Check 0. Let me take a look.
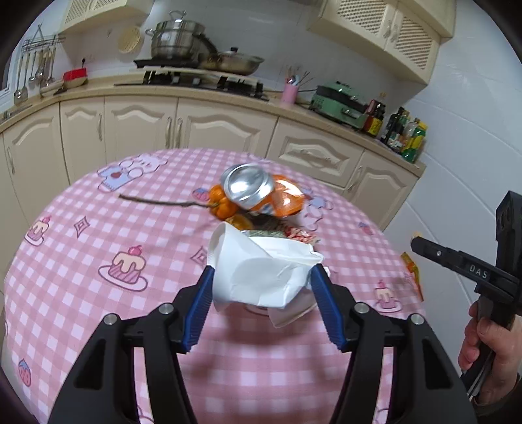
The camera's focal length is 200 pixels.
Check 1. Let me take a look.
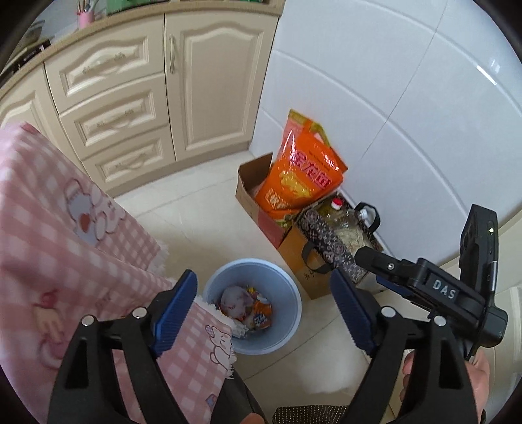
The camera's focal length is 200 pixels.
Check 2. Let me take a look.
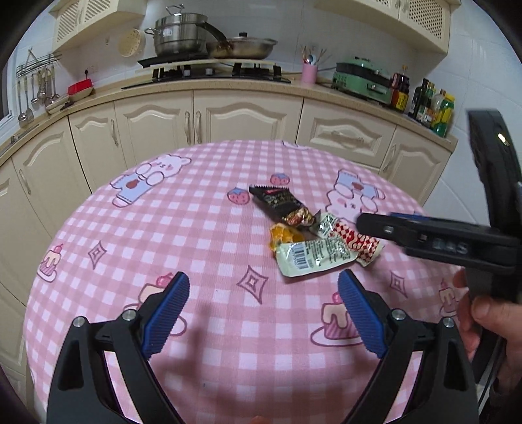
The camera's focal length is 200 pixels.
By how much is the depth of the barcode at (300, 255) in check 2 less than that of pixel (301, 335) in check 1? 49.5 centimetres
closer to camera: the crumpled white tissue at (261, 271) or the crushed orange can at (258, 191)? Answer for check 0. the crumpled white tissue
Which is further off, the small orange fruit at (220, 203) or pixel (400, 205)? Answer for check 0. pixel (400, 205)
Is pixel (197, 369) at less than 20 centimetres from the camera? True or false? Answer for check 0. true
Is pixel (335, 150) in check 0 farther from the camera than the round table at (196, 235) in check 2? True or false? true
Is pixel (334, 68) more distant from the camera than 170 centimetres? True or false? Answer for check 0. false
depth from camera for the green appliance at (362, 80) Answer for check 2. 62.2 centimetres
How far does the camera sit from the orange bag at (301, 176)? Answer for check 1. 67.0 centimetres
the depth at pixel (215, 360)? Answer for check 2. 10.6 centimetres
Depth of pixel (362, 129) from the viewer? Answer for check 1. 48.0 centimetres
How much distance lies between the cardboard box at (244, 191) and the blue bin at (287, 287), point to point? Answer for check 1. 39.3 centimetres
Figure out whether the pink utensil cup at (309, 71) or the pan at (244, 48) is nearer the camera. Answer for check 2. the pan
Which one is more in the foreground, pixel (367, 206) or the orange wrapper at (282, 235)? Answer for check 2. the orange wrapper at (282, 235)
